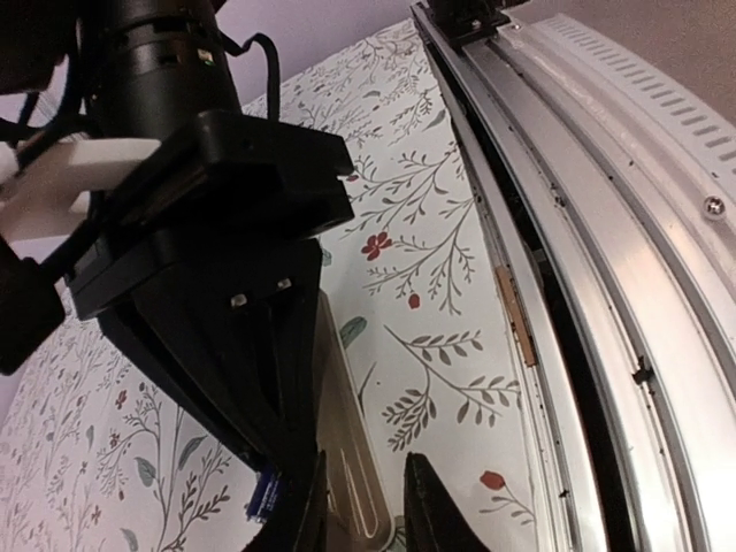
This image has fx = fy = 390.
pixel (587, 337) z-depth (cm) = 12.8
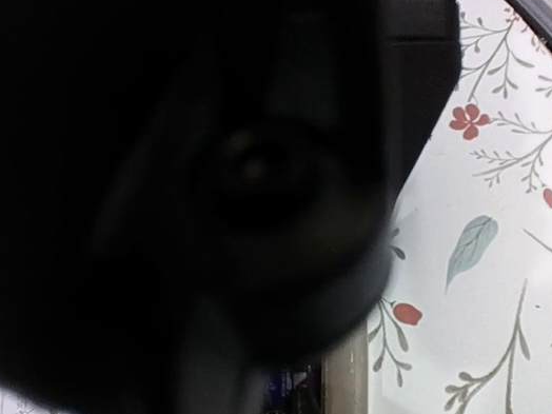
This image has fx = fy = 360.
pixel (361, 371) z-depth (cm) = 11.1
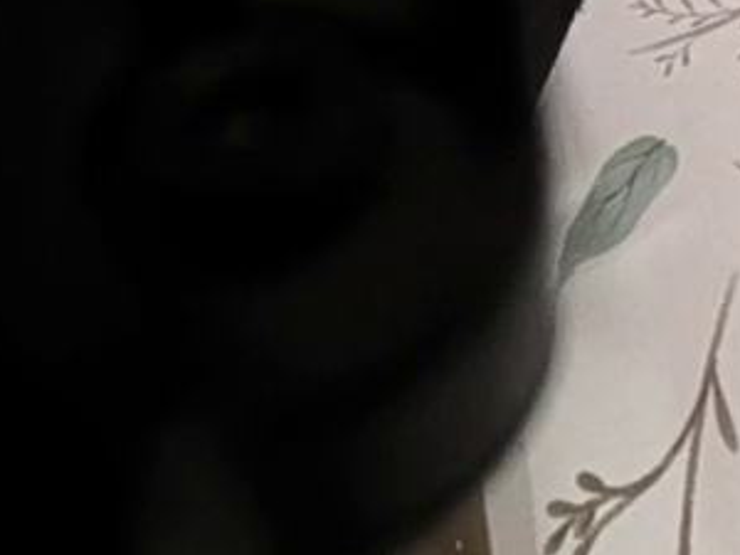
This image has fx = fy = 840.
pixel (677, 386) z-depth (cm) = 12.1
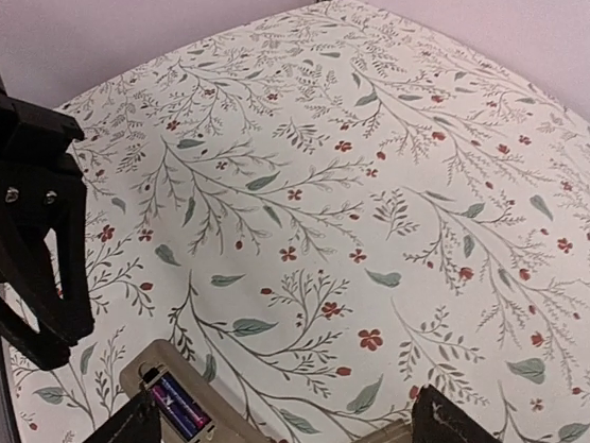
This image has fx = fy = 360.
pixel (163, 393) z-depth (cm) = 20.3
